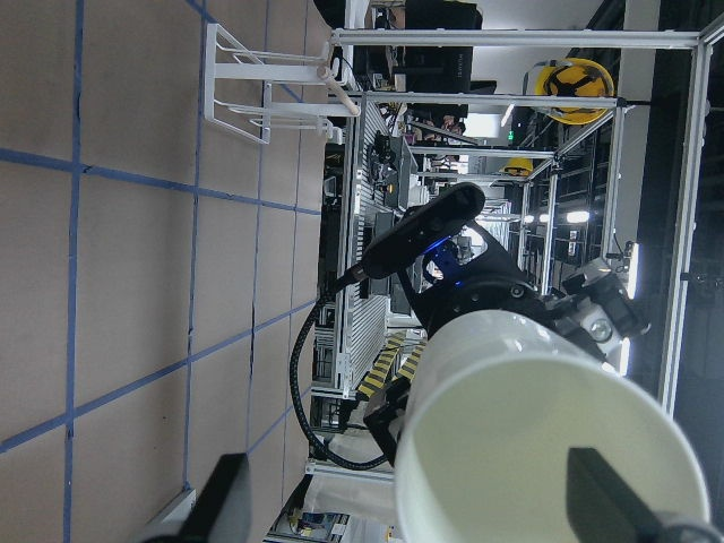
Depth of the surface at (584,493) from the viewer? 13.4 cm
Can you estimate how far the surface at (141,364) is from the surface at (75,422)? 11.9 cm
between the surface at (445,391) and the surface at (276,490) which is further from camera the surface at (276,490)
